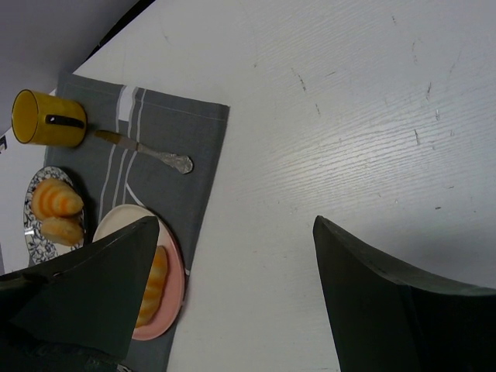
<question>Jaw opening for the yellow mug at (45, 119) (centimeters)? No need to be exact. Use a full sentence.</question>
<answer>The estimated width of the yellow mug at (45, 119) is 8 cm.</answer>
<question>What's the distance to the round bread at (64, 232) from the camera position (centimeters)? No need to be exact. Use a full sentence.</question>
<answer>Along the camera's viewing axis, the round bread at (64, 232) is 50 cm out.</answer>
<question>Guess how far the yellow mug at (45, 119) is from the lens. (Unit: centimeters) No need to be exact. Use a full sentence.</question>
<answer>The yellow mug at (45, 119) lies at roughly 48 cm from the camera.</answer>
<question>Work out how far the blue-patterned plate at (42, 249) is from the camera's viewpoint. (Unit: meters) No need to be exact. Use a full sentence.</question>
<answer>From the lens, the blue-patterned plate at (42, 249) is about 0.61 m away.</answer>
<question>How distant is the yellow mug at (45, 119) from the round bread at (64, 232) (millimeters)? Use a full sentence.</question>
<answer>distance from the round bread at (64, 232) to the yellow mug at (45, 119) is roughly 184 mm</answer>
